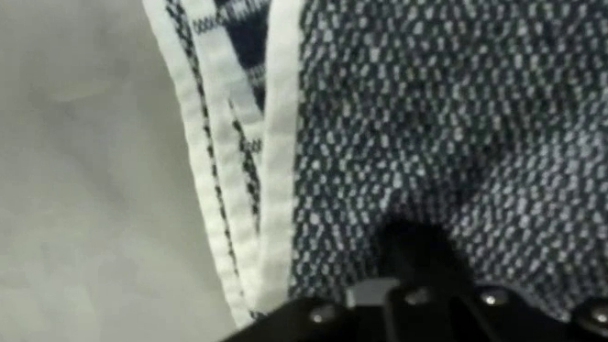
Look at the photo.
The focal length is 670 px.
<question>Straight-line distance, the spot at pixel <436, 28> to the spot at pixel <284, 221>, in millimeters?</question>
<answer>63 millimeters</answer>
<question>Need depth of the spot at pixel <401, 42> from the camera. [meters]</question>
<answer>0.163 meters</answer>
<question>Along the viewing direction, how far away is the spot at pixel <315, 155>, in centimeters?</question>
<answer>17.5 centimeters</answer>
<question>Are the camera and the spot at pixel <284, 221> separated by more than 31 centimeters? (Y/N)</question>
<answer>N</answer>
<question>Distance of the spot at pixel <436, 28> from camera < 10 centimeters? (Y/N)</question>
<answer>N</answer>
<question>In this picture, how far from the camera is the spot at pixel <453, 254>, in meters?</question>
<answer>0.149 meters</answer>
